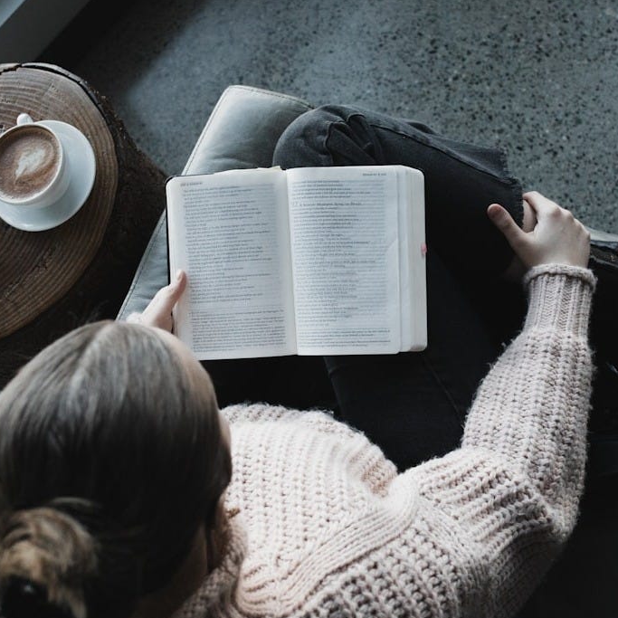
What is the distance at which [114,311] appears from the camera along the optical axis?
1.20 metres

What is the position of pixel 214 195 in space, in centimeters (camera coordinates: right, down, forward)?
(-12, -14, 92)

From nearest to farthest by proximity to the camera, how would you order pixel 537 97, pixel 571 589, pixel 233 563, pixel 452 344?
pixel 233 563, pixel 571 589, pixel 452 344, pixel 537 97

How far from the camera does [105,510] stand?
1.57 feet

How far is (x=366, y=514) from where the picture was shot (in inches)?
28.1

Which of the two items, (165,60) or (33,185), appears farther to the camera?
(165,60)

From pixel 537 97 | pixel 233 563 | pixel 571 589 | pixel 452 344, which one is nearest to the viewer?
pixel 233 563

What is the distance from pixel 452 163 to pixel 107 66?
3.53 feet

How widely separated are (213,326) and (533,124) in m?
0.89

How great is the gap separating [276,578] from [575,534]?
0.35m

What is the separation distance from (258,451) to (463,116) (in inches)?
38.6

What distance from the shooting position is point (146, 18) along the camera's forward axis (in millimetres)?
1729

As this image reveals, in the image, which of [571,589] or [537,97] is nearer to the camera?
[571,589]

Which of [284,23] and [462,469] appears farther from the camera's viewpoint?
[284,23]

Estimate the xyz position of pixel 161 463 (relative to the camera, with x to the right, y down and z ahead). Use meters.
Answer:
(-0.10, 0.10, 0.49)

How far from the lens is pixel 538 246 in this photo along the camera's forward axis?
0.96 meters

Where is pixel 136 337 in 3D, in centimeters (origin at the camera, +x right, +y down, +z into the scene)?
(-13, 2, 52)

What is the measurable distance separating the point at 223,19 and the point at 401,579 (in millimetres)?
1409

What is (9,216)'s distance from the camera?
102 cm

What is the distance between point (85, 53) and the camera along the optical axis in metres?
1.73

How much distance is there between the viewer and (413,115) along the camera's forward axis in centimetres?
153

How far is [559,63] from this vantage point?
1494 millimetres

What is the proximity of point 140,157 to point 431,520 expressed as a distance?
727mm
